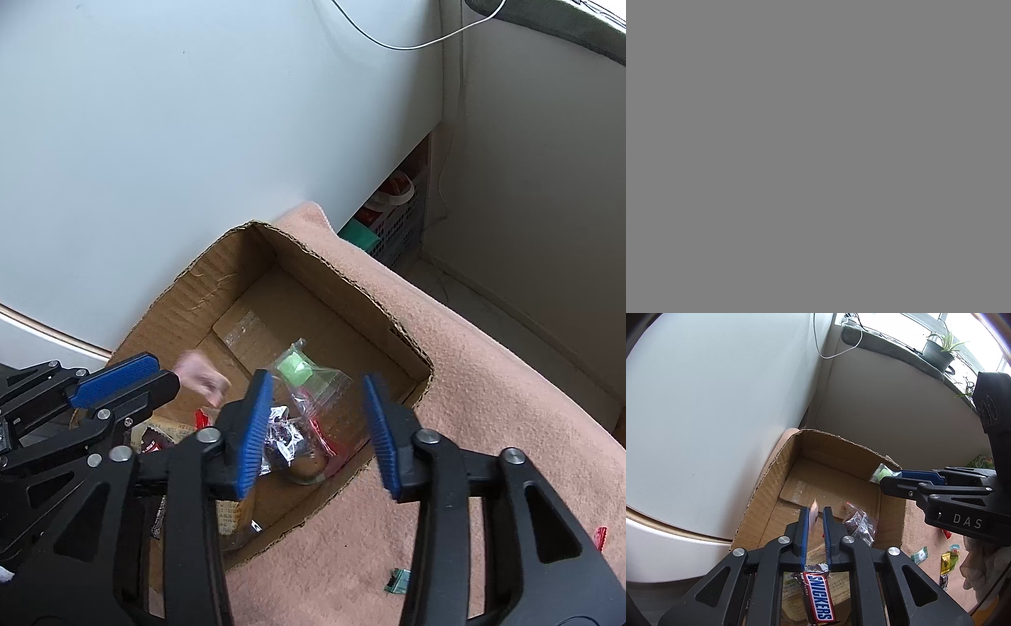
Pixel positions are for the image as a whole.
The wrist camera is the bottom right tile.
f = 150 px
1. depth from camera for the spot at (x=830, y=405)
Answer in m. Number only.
0.630
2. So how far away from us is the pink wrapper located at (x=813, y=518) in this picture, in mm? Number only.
119
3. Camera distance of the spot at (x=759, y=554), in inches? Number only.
2.7
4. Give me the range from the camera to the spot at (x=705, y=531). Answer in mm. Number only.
105
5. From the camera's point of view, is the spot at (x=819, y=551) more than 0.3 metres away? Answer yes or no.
no
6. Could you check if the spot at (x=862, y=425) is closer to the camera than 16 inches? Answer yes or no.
no
